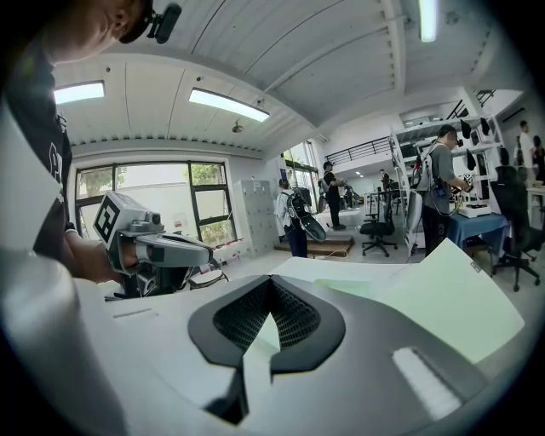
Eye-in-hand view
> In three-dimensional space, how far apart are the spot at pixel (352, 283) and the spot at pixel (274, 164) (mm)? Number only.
4484
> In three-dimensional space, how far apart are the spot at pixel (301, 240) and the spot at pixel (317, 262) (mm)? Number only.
1258
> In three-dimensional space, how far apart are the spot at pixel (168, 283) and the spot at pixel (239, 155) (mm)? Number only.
3653
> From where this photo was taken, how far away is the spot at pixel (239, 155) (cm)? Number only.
330.0
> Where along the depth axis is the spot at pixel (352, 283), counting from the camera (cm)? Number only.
36.0
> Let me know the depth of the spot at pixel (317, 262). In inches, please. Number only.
26.2
